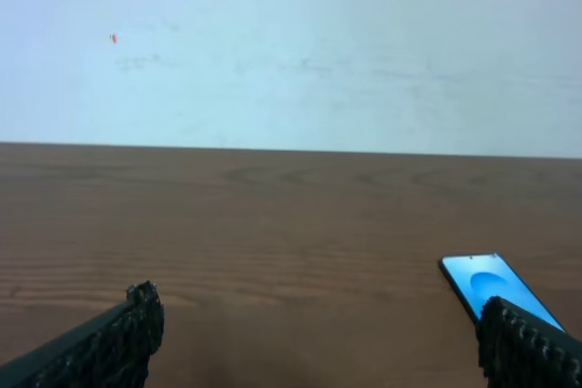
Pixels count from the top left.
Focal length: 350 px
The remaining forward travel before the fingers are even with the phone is 22 cm.
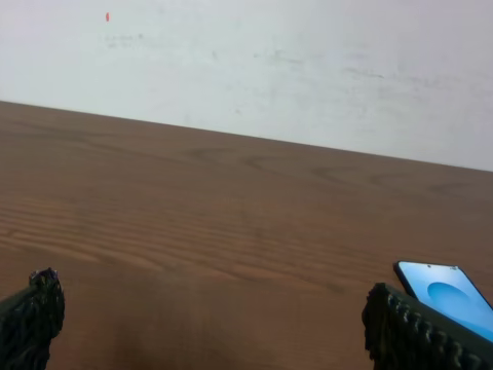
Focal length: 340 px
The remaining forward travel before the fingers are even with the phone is 19 cm.
